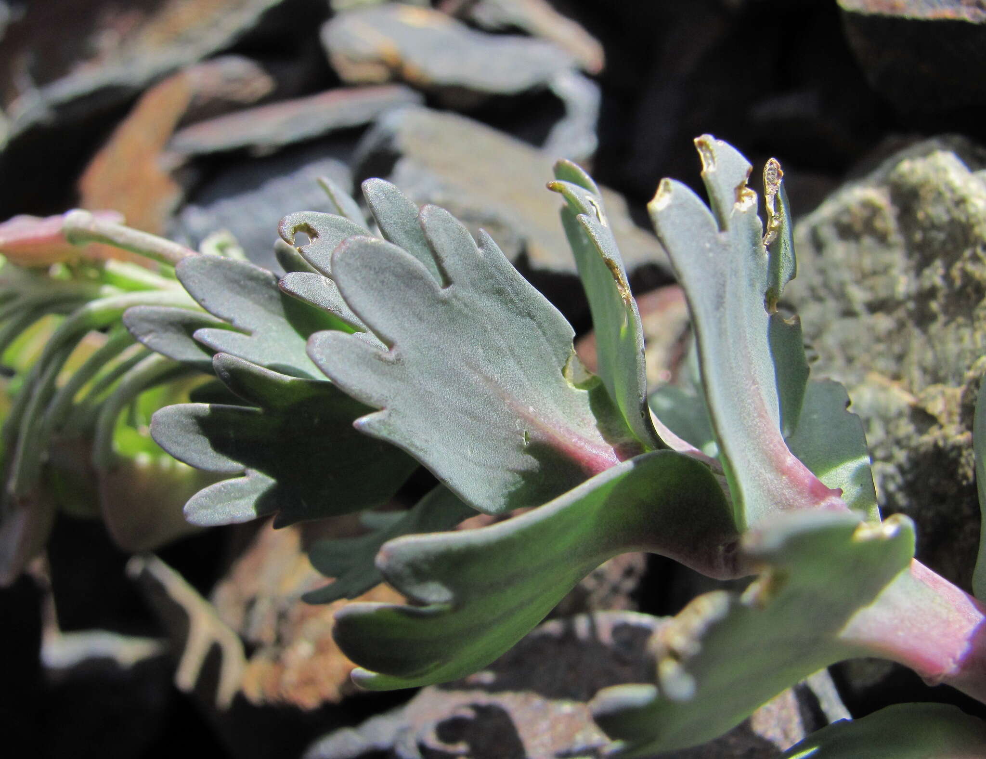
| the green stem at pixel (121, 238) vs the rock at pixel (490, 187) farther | The rock |
